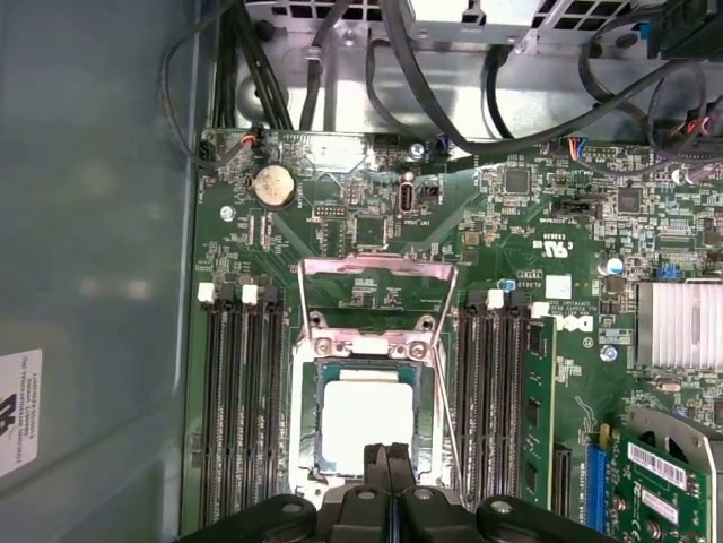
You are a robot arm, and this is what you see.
* **the cpu @ x=367, y=422 to the spot at x=367, y=94 straight line:** 171 millimetres
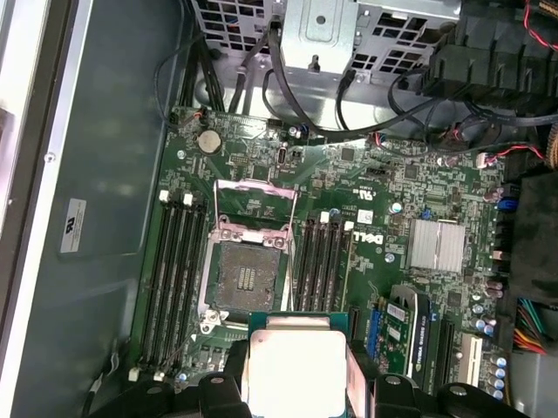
* **the spot at x=423, y=265 to the cpu @ x=296, y=366 straight line:** 186 millimetres
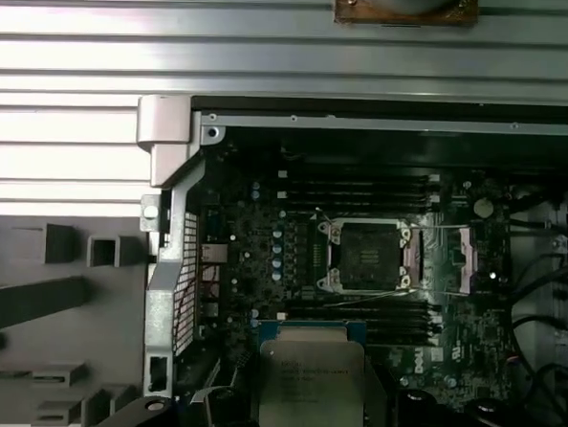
* **the spot at x=101, y=206 to the grey plastic holder @ x=51, y=347 straight line:** 151 millimetres
